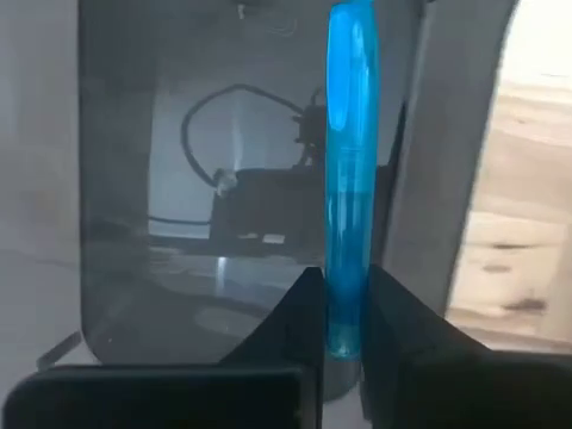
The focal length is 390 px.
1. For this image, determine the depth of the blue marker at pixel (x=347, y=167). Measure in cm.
8.2 centimetres.
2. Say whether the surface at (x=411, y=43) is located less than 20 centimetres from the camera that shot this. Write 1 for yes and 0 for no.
1
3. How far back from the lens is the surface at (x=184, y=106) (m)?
It's 0.145 metres away.
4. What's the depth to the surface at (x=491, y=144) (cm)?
Around 13.4 centimetres.
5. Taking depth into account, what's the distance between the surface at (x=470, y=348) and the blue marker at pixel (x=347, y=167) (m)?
Around 0.041 metres, point to point.
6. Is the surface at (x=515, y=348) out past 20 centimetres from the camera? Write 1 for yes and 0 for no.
0
